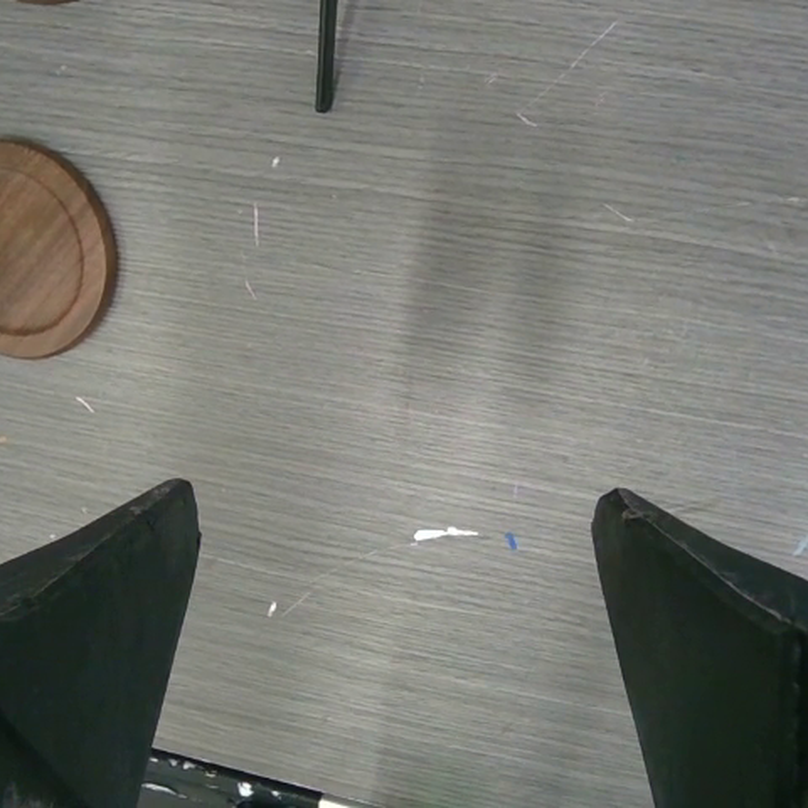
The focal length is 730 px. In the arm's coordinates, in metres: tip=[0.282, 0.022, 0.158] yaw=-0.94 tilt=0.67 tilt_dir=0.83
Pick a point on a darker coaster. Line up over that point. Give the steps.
Darker coaster: at (14, 226)
Spot straight below the gripper: (456, 378)
Offset right in the picture ≈ -0.184 m
Offset up in the picture ≈ 0.060 m
Picture right, in the arm's axes = (cos(yaw), sin(yaw)) = (cos(-0.94), sin(-0.94)) = (0.590, -0.808)
Picture up, in the arm's axes = (-sin(yaw), cos(yaw)) = (0.808, 0.590)
Move = offset right · picture right + offset up · picture up = -0.184 · (0.590, -0.808) + 0.060 · (0.808, 0.590) = (-0.060, 0.184) m
New position = tip + move = (0.282, 0.022) + (-0.060, 0.184) = (0.222, 0.206) m
Length of the move = √((-0.060)² + 0.184²) = 0.194 m
Lined up before the move (within 0.02 m)? 0.194 ≥ 0.02, so no
